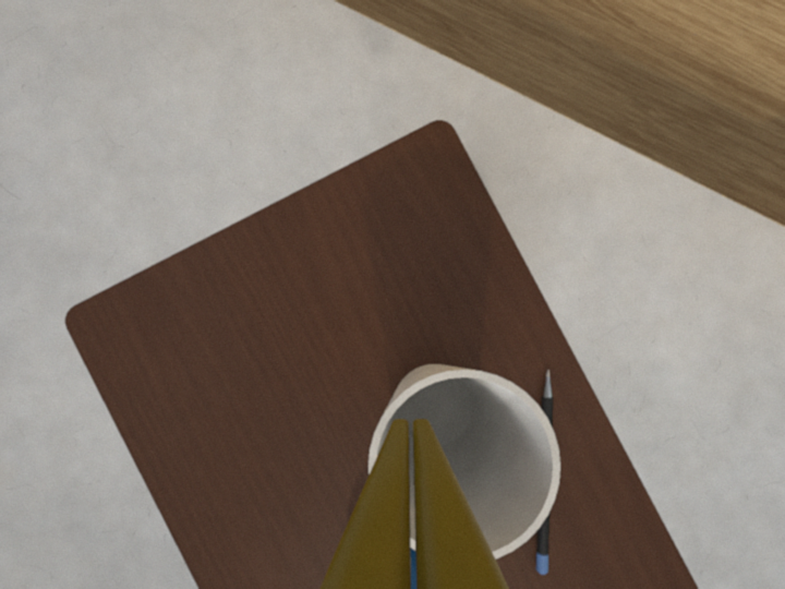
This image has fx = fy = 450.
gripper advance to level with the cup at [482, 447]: 10 centimeters.
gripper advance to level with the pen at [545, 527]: 11 centimeters.
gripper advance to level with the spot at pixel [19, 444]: 12 centimeters.
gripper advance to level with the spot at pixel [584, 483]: 13 centimeters.
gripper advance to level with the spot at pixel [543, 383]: 15 centimeters.
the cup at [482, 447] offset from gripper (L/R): 4 centimeters to the right.
